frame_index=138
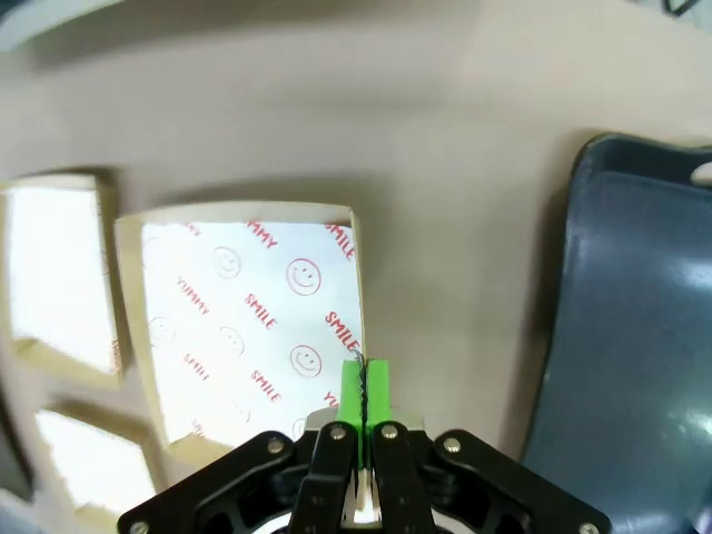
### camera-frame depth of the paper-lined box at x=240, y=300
about 20 cm

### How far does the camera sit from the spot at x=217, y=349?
about 21 cm

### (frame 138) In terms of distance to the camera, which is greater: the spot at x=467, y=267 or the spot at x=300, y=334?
the spot at x=467, y=267

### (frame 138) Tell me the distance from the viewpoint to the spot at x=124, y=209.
about 23 cm

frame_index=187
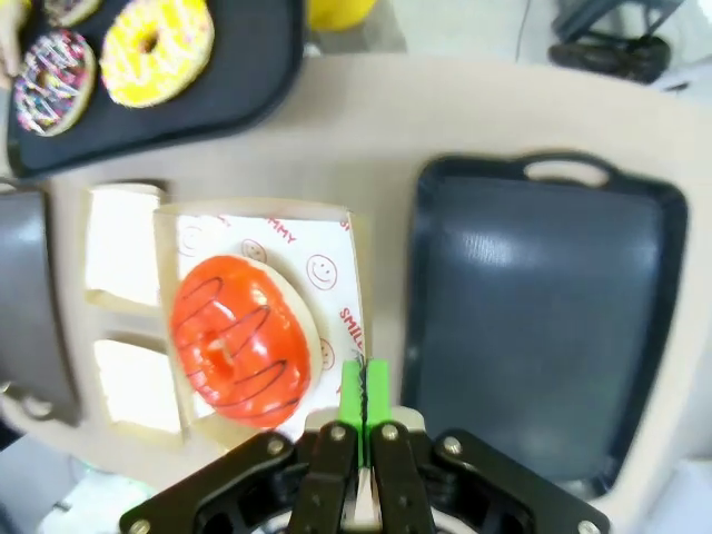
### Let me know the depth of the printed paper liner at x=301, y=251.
about 17 cm

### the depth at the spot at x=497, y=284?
about 38 cm

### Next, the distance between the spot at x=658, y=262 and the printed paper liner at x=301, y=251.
about 38 cm

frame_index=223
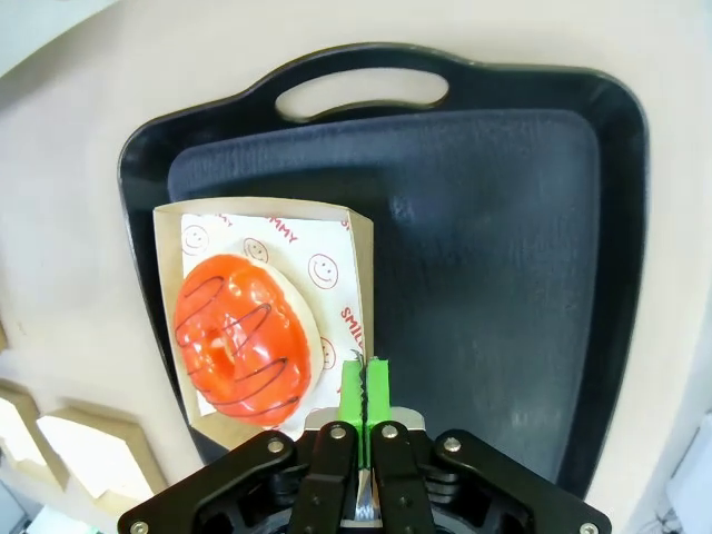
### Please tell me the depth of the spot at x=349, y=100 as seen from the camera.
about 19 cm

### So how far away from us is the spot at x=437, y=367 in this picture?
about 24 cm

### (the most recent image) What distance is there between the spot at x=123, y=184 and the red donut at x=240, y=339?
about 12 cm

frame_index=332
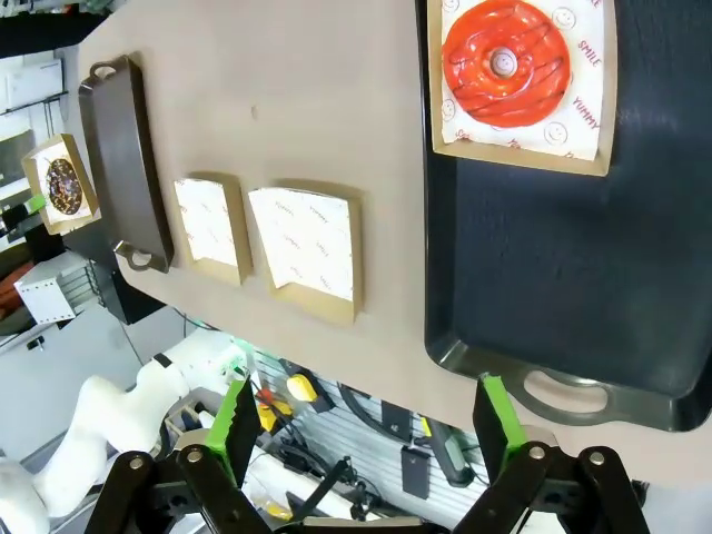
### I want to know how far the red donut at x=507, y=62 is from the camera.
about 23 cm

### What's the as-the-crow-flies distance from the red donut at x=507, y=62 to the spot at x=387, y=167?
about 16 cm

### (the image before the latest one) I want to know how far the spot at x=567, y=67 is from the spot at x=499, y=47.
about 4 cm

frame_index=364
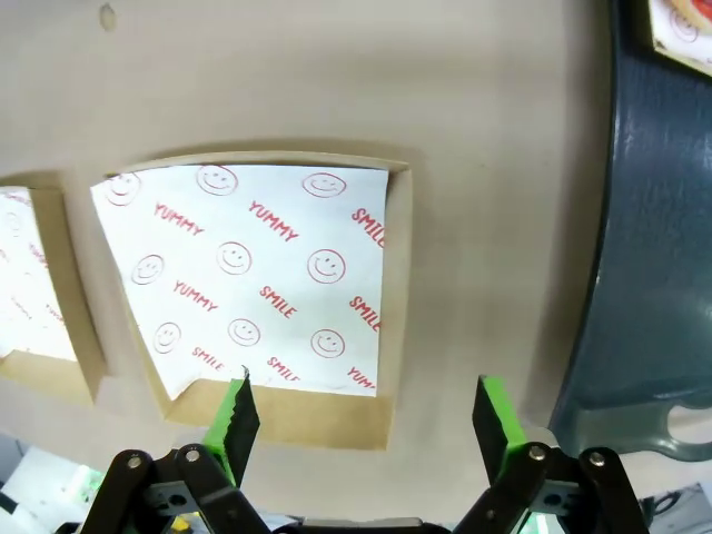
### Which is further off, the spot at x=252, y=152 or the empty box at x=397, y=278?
the empty box at x=397, y=278

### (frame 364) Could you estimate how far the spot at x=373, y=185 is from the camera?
about 16 cm

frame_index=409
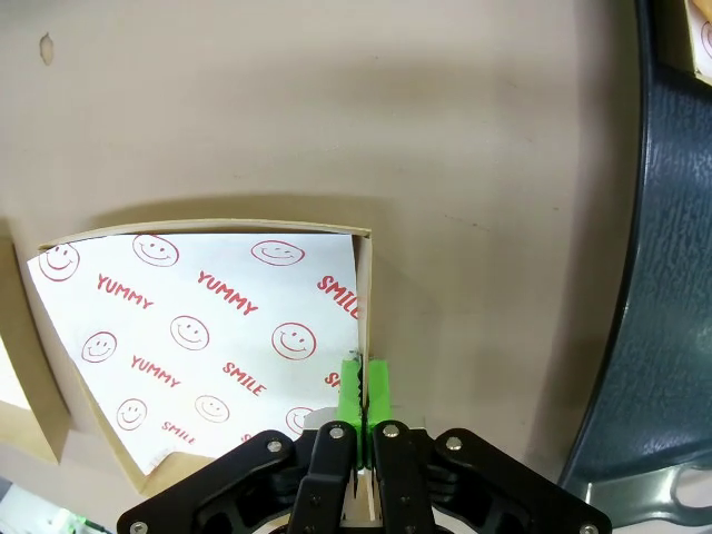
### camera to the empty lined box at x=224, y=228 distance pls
about 13 cm

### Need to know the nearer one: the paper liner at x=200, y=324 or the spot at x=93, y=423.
the paper liner at x=200, y=324

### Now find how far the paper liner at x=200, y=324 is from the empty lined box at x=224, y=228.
about 4 cm

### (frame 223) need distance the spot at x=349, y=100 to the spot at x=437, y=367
about 16 cm

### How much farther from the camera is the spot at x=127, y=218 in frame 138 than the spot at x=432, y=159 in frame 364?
4 cm

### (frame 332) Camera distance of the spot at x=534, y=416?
about 38 cm

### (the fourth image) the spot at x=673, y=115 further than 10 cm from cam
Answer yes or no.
yes

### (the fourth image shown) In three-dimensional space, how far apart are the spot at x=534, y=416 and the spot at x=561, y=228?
about 21 cm

